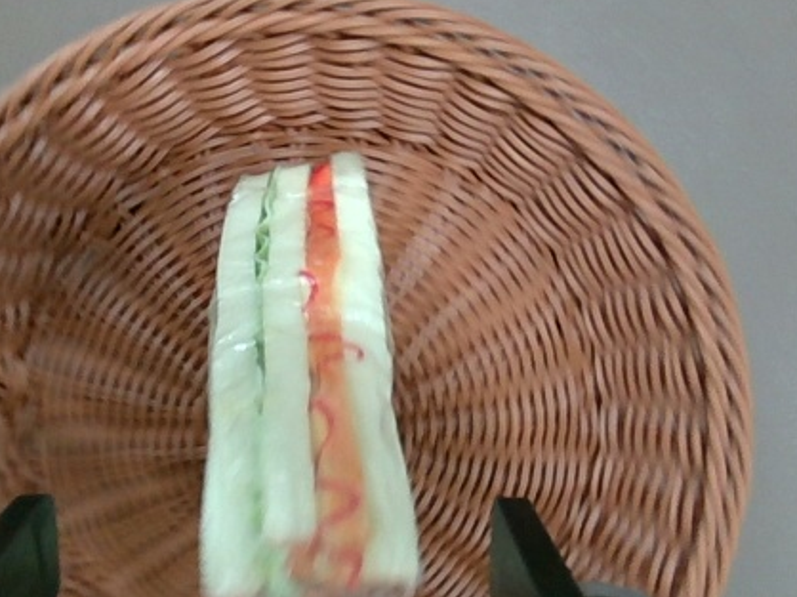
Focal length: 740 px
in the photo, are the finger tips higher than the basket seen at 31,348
No.

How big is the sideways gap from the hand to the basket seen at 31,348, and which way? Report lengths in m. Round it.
It's 0.10 meters left.

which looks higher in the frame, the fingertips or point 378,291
Point 378,291 is higher in the frame.

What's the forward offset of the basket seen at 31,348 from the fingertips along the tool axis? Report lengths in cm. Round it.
Roughly 12 centimeters.

